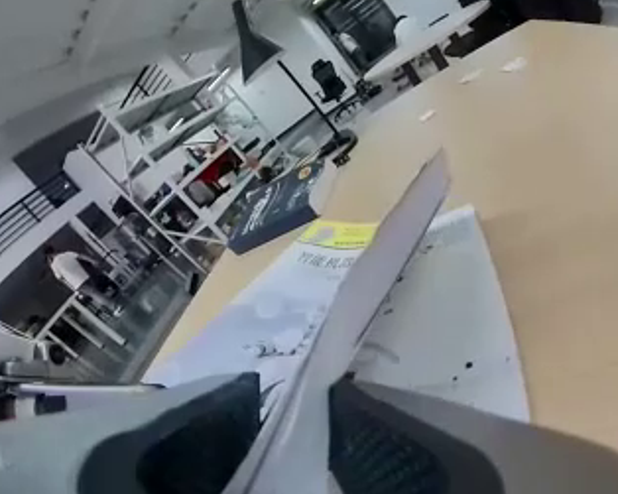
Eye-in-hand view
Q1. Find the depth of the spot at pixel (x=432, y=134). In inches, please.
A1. 19

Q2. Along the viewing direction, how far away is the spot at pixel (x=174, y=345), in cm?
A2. 54

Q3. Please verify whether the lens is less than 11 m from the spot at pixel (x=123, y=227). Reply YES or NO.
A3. YES.

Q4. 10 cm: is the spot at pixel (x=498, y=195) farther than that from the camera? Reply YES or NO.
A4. YES.

